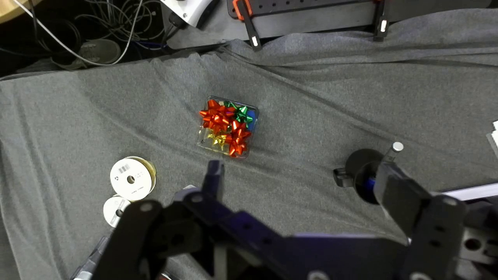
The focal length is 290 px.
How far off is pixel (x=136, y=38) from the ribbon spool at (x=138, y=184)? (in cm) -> They're about 100.9 centimeters apart.
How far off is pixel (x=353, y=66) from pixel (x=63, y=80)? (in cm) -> They're about 66.2 centimeters apart.
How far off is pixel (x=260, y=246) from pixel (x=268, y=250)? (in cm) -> They're about 0.3 centimeters apart.
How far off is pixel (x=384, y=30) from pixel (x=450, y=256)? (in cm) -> They're about 52.0 centimeters apart.
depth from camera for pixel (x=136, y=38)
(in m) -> Looks like 1.422 meters.
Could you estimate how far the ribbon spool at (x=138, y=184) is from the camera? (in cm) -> It's roughly 68.1 centimeters from the lens.
